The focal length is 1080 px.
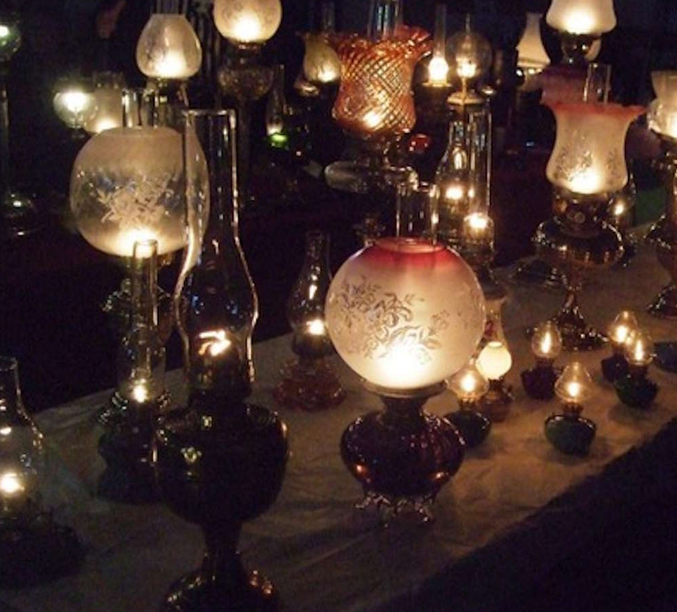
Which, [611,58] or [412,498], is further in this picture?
[611,58]

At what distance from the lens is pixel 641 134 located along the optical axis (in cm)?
364

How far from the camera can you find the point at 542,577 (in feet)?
5.26

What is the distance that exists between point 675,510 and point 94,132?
4.76 ft

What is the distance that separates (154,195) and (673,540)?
129cm

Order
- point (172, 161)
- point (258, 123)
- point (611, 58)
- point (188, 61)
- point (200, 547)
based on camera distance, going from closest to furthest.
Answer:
point (200, 547)
point (172, 161)
point (188, 61)
point (258, 123)
point (611, 58)

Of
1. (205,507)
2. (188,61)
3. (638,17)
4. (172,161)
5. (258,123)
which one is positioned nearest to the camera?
(205,507)

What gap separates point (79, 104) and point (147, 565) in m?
1.57

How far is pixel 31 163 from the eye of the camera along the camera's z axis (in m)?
3.21

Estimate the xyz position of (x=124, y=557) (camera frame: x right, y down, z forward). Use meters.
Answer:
(-0.24, 0.28, 1.21)

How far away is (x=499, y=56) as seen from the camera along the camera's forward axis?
381cm

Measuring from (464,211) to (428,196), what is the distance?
28.4 inches

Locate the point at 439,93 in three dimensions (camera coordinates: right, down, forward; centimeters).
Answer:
(30, -62, 316)

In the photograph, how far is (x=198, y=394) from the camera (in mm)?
1088

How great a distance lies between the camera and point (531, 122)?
154 inches

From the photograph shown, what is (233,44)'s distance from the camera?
2612 mm

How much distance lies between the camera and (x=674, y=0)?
7158 mm

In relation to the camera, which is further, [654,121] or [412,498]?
[654,121]

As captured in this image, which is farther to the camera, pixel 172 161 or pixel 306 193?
pixel 306 193

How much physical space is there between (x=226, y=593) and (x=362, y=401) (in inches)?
24.8

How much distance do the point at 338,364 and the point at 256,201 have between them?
3.16 ft

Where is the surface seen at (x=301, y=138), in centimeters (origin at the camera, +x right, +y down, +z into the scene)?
(-10, -45, 287)

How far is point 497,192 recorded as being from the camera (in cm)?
328
